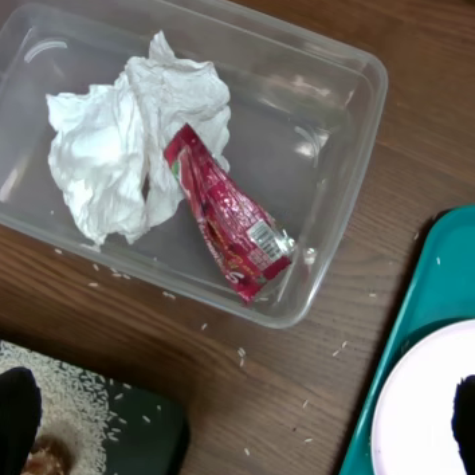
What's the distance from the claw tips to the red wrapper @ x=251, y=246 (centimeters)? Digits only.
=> 25.0
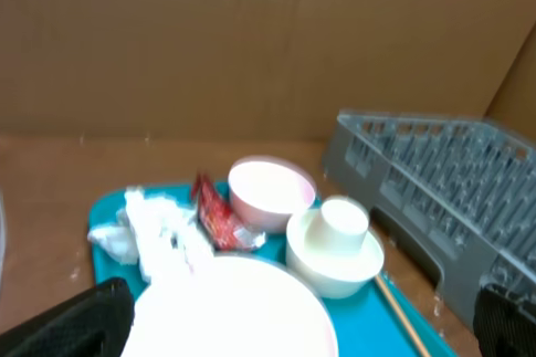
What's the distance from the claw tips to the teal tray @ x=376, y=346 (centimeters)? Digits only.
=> 32.3
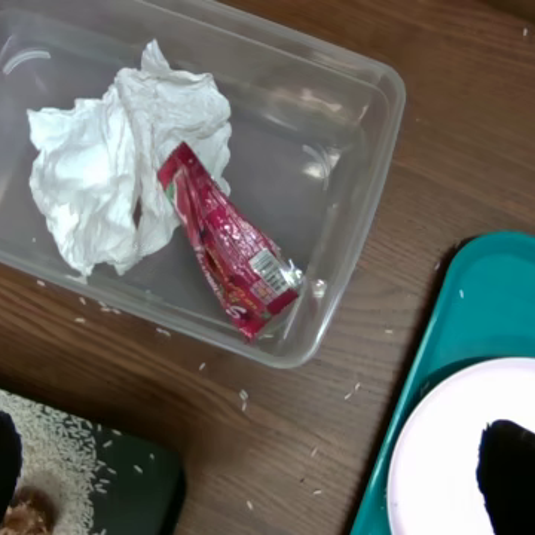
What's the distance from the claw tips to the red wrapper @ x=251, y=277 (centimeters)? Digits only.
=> 25.0
